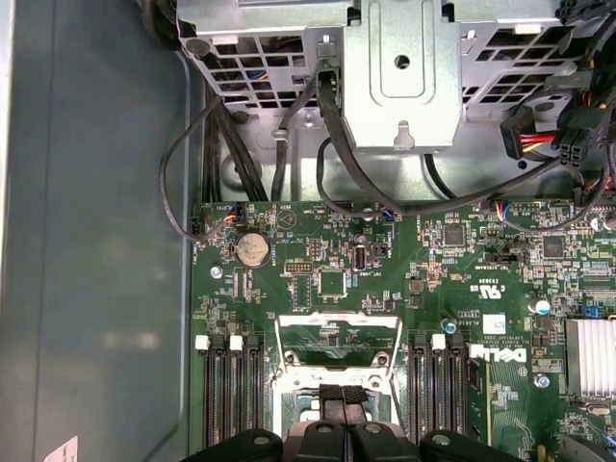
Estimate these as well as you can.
### the drive cage at (398, 77) vs the motherboard at (318, 250), which is further away
motherboard

### pixel (590, 133) vs pixel (559, 202), which is further away
pixel (559, 202)

### pixel (198, 81) vs pixel (529, 34), which is further away
pixel (198, 81)

### pixel (478, 434) vs pixel (51, 427), which is further away
pixel (478, 434)

### Checking: how far is pixel (391, 438) from my camera right now, in centimeters? Just the number.
10.0

